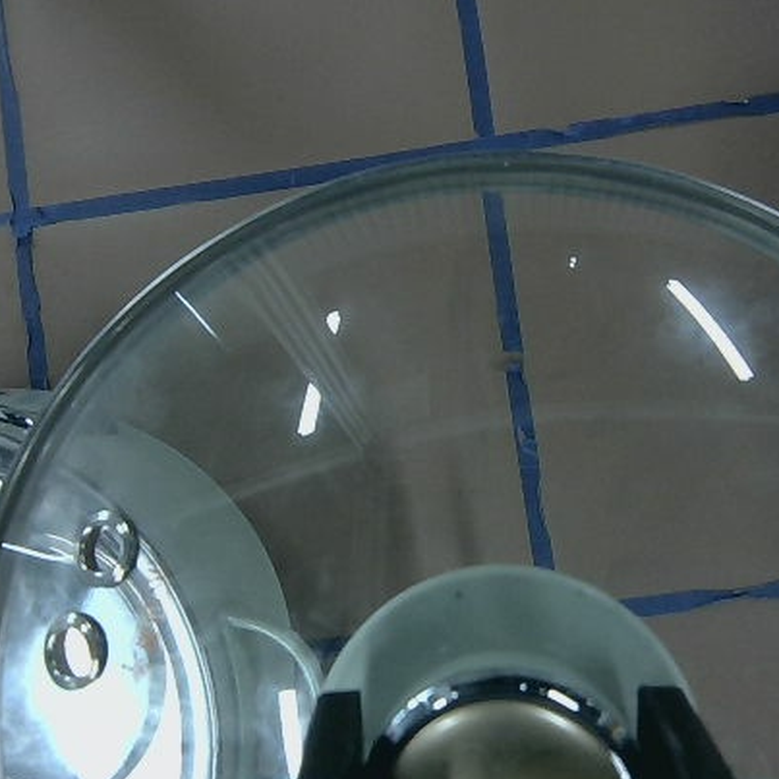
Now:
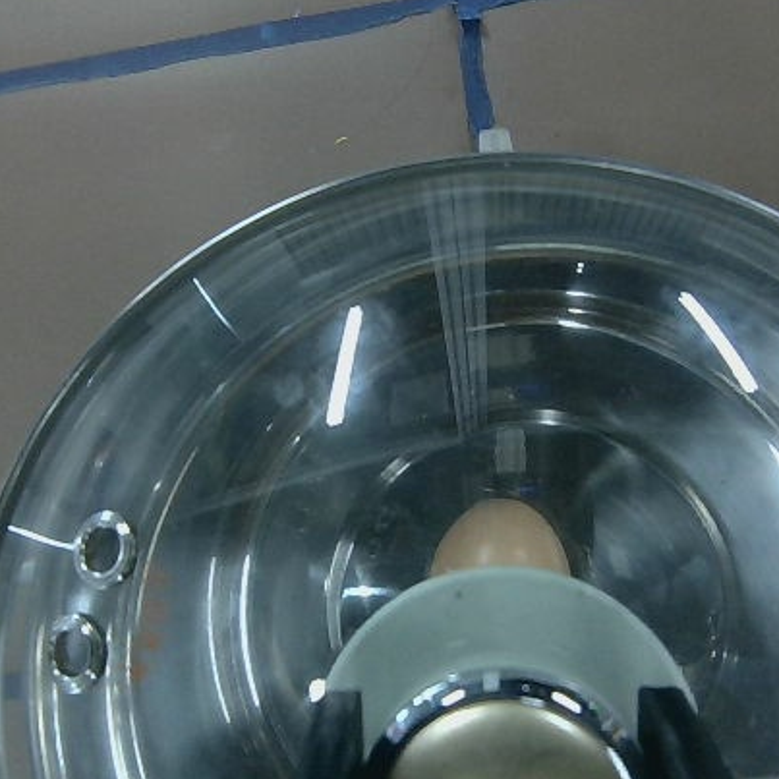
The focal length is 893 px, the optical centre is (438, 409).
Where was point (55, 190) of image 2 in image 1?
out of view
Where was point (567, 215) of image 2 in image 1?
out of view
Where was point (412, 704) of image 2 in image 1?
moved
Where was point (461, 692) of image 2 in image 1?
moved
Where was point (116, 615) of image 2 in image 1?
out of view
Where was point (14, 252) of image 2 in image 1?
out of view
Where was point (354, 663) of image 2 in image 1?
moved
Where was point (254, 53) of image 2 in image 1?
out of view
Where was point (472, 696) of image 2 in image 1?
moved
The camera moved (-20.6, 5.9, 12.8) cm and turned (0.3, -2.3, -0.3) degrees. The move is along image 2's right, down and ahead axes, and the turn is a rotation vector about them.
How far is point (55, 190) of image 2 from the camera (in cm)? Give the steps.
Match in image 1: out of view, so can't triangulate
Depth by eye: about 35.4 cm
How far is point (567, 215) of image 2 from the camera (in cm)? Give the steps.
Match in image 1: out of view, so can't triangulate
Depth by eye: about 20.6 cm
